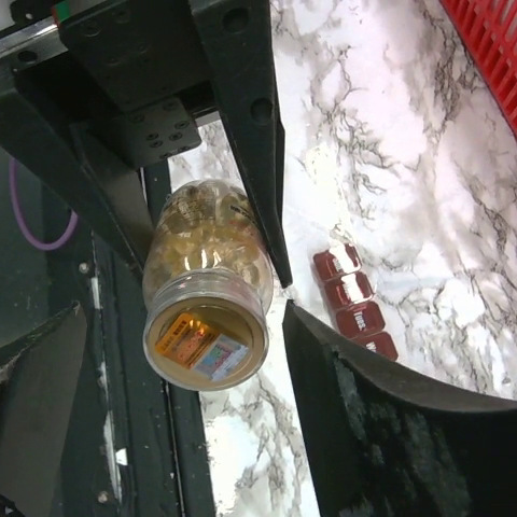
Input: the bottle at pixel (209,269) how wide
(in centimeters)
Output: 4.8
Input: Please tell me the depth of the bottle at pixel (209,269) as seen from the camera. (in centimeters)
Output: 13.8
